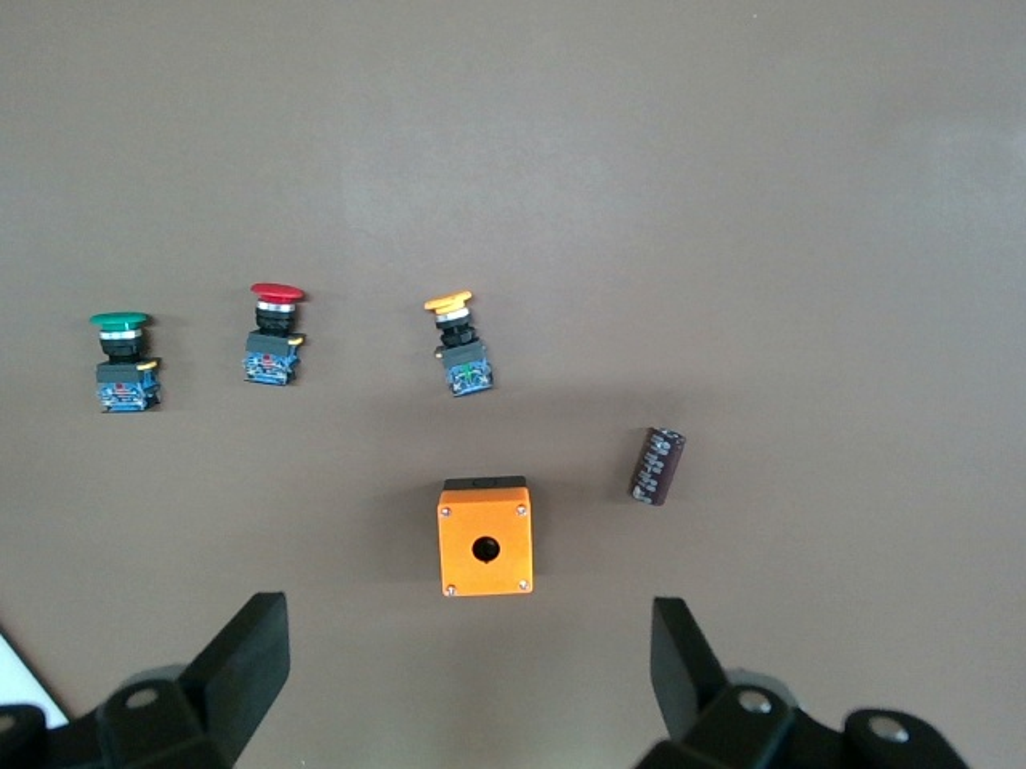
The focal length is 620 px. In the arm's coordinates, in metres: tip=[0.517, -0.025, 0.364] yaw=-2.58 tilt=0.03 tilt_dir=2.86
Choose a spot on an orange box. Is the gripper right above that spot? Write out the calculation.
Orange box: at (483, 511)
Where the gripper would land: (490, 395)
Offset right in the picture ≈ -0.006 m
Offset up in the picture ≈ -0.083 m
Picture right, in the arm's axes = (cos(yaw), sin(yaw)) = (cos(-2.58), sin(-2.58)) = (-0.846, -0.533)
Picture up, in the arm's axes = (-sin(yaw), cos(yaw)) = (0.533, -0.846)
Move = offset right · picture right + offset up · picture up = -0.006 · (-0.846, -0.533) + (-0.083) · (0.533, -0.846) = (-0.039, 0.073) m
New position = tip + move = (0.517, -0.025) + (-0.039, 0.073) = (0.478, 0.048) m
Distance to move = √((-0.039)² + 0.073²) = 0.083 m
Lined up (within 0.02 m)? 0.083 ≥ 0.02, so no
